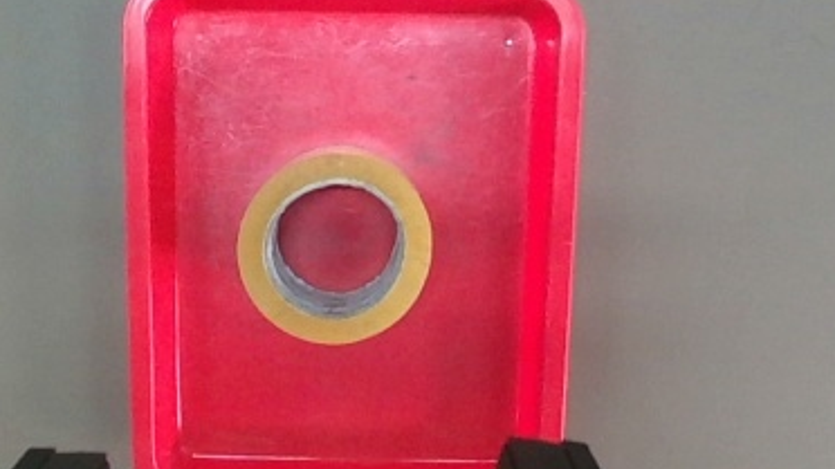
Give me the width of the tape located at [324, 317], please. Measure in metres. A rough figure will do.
Approx. 0.11 metres.
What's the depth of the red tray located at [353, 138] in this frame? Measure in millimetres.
Approx. 539 millimetres.
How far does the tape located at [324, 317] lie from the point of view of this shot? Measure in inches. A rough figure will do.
Approx. 20 inches.
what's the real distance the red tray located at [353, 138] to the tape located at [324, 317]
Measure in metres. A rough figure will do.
Approx. 0.11 metres.
